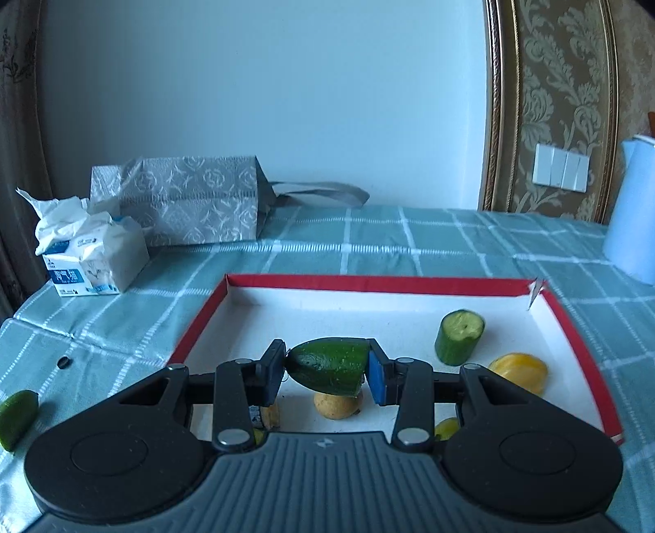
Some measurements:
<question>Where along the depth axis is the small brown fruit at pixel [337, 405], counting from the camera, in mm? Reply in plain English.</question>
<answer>The estimated depth of the small brown fruit at pixel [337, 405] from the camera is 174mm.</answer>
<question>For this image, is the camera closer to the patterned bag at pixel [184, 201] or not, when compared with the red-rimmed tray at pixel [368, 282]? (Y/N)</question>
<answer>N</answer>
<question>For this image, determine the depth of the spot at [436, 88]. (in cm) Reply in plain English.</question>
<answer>From the viewpoint of this photo, the spot at [436, 88] is 52.8cm away.</answer>
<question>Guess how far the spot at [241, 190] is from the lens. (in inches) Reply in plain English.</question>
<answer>The spot at [241, 190] sits 15.6in from the camera.</answer>
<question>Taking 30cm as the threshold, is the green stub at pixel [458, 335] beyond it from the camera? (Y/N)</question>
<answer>N</answer>
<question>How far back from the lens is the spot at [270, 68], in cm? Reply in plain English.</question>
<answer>In this image, the depth of the spot at [270, 68] is roughly 54.0cm.</answer>
